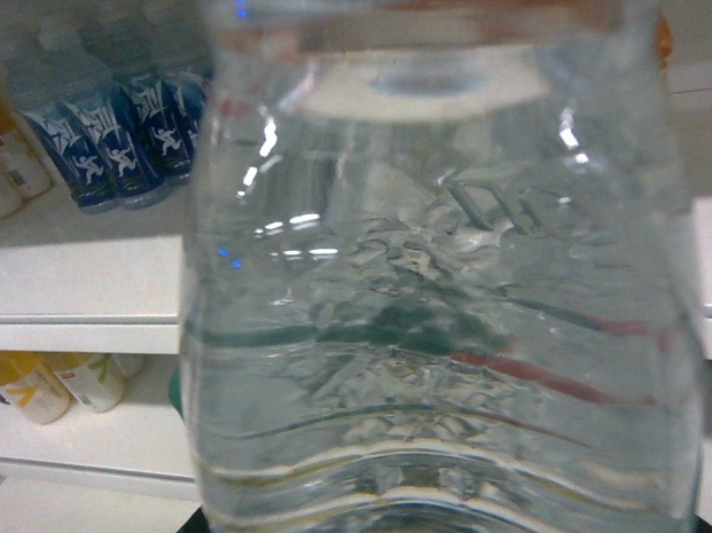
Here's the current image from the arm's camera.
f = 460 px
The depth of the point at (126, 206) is 619mm.
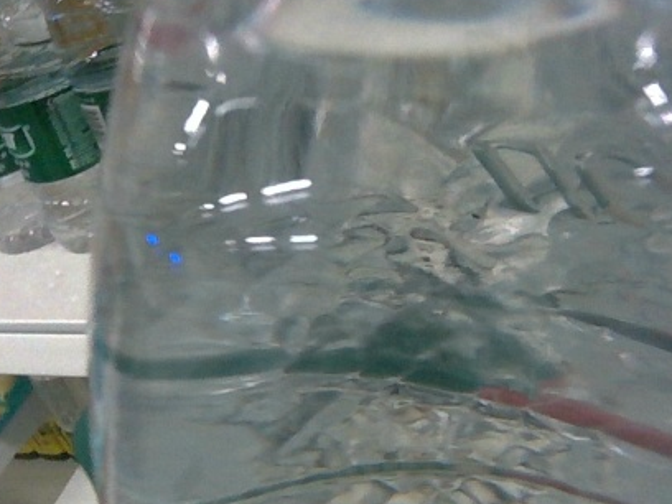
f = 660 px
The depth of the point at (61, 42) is 403mm.
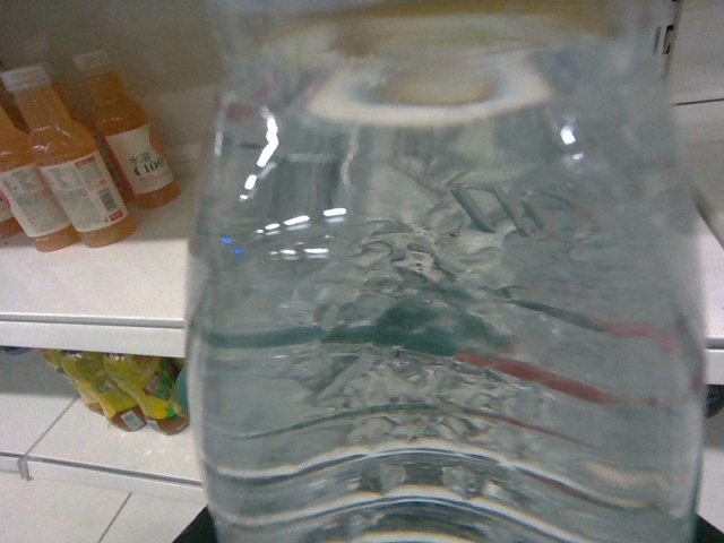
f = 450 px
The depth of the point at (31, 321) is 444mm.
